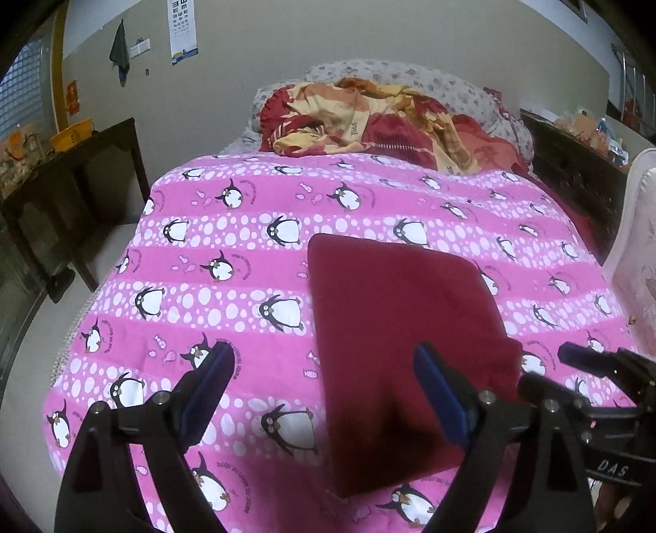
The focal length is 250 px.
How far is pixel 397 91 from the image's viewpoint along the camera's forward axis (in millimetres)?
754

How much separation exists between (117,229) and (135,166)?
0.585m

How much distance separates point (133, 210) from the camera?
4.989 ft

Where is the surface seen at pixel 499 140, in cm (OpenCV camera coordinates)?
(75.2, -58.2, 77.6)

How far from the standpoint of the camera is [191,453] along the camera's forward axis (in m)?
0.171

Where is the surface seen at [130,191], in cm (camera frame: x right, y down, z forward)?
(-147.1, -63.9, 141.0)

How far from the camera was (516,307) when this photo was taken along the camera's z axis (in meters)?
0.287

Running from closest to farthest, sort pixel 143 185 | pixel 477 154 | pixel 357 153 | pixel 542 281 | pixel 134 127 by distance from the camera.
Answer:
pixel 542 281, pixel 357 153, pixel 477 154, pixel 134 127, pixel 143 185

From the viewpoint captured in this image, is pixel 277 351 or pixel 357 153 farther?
pixel 357 153

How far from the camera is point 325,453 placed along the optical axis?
0.186 metres

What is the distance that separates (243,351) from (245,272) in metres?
0.122

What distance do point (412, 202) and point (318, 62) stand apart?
4.224 feet

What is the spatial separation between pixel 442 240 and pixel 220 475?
420 mm

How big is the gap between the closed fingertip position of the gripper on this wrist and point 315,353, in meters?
0.137

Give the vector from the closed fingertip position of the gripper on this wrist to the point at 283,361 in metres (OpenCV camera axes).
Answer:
(-0.043, 0.054, 0.120)

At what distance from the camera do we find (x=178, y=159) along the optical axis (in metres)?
1.364

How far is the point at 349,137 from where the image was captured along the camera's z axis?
2.347 feet

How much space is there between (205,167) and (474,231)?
525 millimetres

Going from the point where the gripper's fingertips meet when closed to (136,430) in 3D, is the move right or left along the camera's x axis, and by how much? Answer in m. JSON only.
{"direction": "left", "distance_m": 0.060}

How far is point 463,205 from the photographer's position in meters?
0.424

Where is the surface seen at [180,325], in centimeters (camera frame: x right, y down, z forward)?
(-17.9, 6.2, 27.2)

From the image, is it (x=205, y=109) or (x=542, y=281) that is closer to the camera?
(x=542, y=281)

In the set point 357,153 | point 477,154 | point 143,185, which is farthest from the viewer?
point 143,185

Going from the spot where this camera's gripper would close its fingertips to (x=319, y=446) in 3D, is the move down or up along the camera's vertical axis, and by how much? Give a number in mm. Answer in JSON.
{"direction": "down", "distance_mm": 119}

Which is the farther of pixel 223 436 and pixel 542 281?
pixel 542 281

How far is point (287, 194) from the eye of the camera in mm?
393

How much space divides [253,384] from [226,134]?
1576 mm
